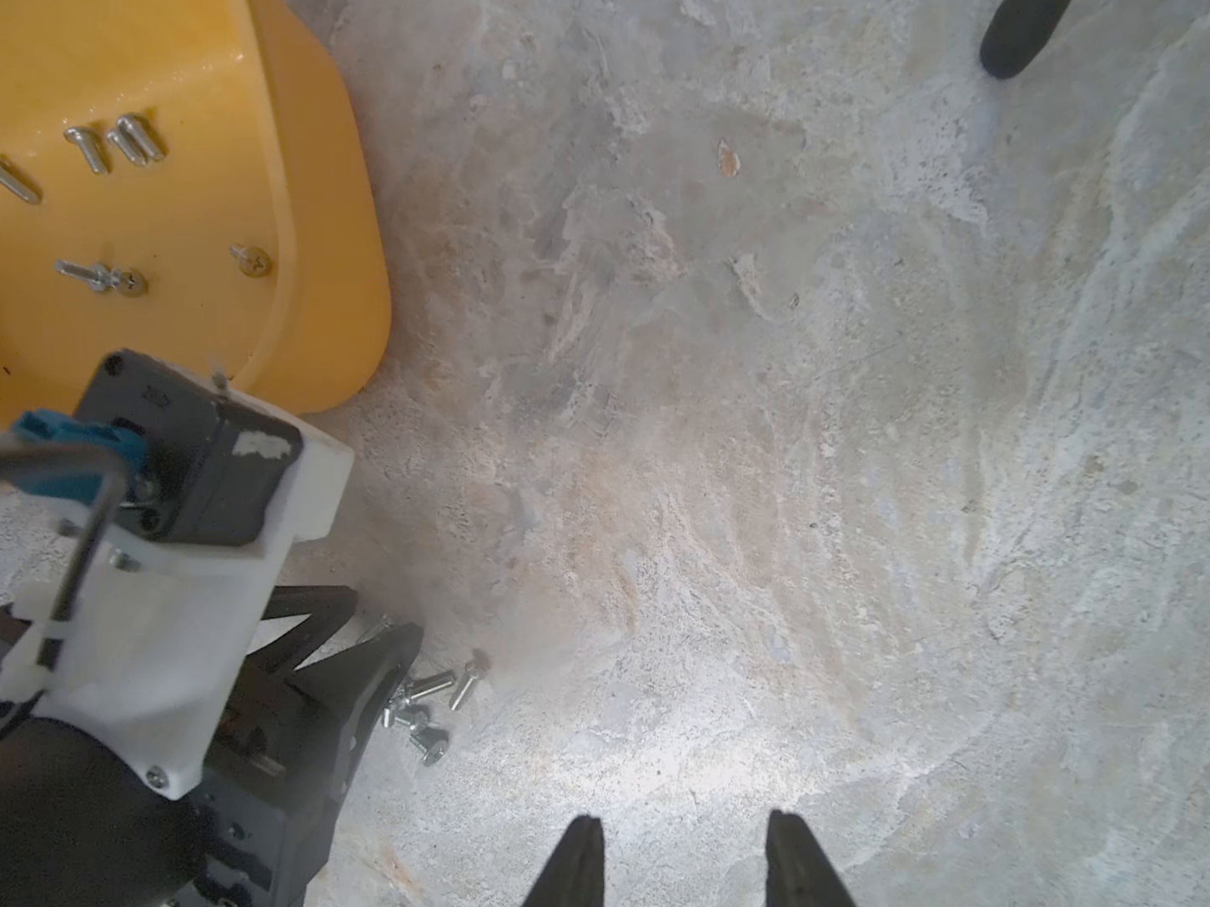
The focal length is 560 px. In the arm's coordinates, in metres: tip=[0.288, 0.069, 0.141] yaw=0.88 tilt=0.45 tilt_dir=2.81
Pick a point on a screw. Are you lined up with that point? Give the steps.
Screw: at (77, 133)
Where the gripper would land: (744, 638)
Error right in the picture ≈ -0.287 m
Error up in the picture ≈ 0.198 m
Picture right, in the arm's axes = (cos(yaw), sin(yaw)) = (cos(0.88), sin(0.88)) = (0.637, 0.771)
Picture up, in the arm's axes = (-sin(yaw), cos(yaw)) = (-0.771, 0.637)
Move = error right × picture right + error up × picture up = -0.287 × (0.637, 0.771) + 0.198 × (-0.771, 0.637) = (-0.335, -0.095) m
New position = tip + move = (0.288, 0.069) + (-0.335, -0.095) = (-0.047, -0.026) m
Distance to move = √((-0.335)² + (-0.095)²) = 0.348 m
Lined up (within 0.02 m)? 0.348 ≥ 0.02, so no
